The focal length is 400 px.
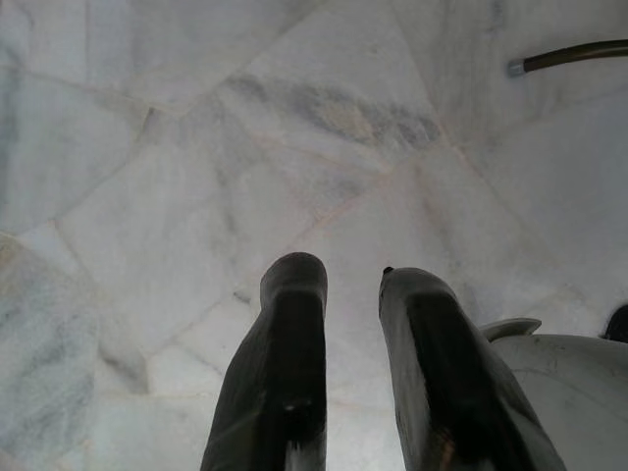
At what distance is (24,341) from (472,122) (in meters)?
0.90

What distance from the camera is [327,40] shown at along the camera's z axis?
0.73 meters

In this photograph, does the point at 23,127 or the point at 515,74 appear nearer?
the point at 515,74

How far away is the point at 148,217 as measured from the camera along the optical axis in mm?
737

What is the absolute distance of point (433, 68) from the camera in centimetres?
69.9

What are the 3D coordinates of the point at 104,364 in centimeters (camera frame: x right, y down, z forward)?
(-38.6, 23.6, 72.5)

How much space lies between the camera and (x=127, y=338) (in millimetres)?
723

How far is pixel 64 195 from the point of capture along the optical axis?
2.519 ft

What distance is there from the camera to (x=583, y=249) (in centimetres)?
63.3

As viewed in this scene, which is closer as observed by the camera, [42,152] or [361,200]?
[361,200]

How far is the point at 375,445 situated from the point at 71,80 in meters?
0.90

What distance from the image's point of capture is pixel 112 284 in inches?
28.90

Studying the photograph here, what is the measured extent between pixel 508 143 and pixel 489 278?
22.5cm

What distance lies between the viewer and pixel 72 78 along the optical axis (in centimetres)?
81.6

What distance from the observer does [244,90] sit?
29.17 inches

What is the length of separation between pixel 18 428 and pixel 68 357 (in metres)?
0.16

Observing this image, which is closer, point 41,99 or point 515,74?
point 515,74

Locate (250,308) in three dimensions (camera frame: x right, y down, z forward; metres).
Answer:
(-0.116, 0.129, 0.698)

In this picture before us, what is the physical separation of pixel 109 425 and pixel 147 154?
49.5 cm

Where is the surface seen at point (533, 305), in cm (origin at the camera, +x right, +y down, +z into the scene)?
(34.2, 11.3, 63.6)

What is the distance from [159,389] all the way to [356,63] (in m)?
0.68
